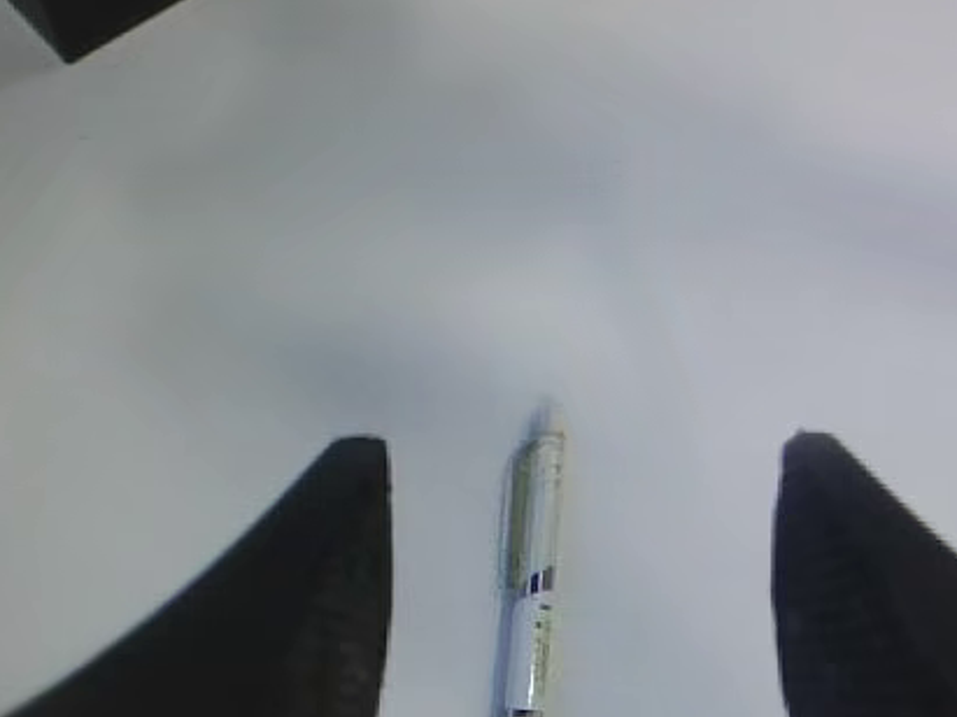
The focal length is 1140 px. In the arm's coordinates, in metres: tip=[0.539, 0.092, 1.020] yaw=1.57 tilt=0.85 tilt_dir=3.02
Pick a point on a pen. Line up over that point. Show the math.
Pen: at (541, 462)
Where the gripper would land: (447, 704)
Offset right in the picture ≈ 0.025 m
Offset up in the picture ≈ 0.071 m
Picture right, in the arm's axes = (cos(yaw), sin(yaw)) = (cos(1.57), sin(1.57)) = (0.001, 1.000)
Picture up, in the arm's axes = (-sin(yaw), cos(yaw)) = (-1.000, 0.001)
Move = offset right · picture right + offset up · picture up = 0.025 · (0.001, 1.000) + 0.071 · (-1.000, 0.001) = (-0.071, 0.025) m
New position = tip + move = (0.539, 0.092) + (-0.071, 0.025) = (0.468, 0.117) m
Distance to move = √((-0.071)² + 0.025²) = 0.075 m
Already lined up (within 0.02 m)? 0.075 ≥ 0.02, so no
